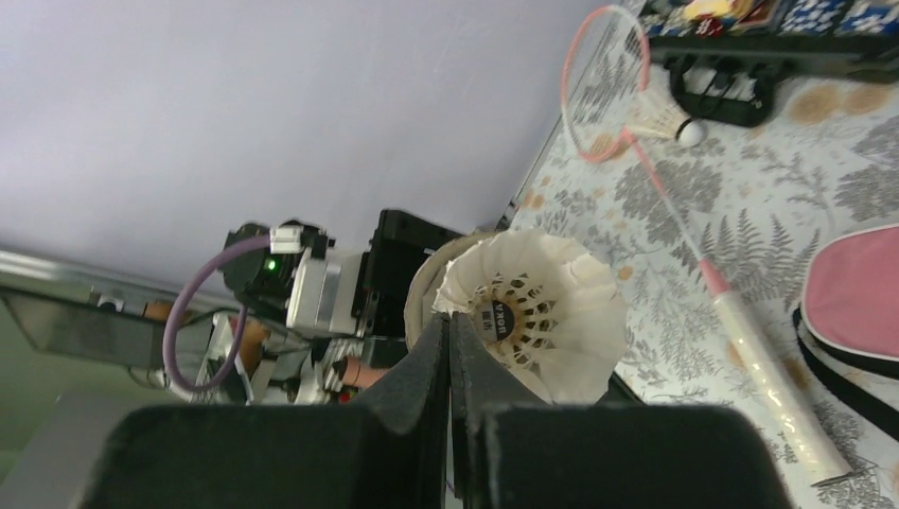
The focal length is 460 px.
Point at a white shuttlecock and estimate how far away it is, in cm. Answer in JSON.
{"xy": [656, 121], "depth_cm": 53.8}
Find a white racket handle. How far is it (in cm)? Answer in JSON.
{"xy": [818, 456], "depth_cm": 33.2}
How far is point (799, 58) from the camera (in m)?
0.403
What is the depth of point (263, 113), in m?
0.728
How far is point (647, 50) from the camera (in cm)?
56.1
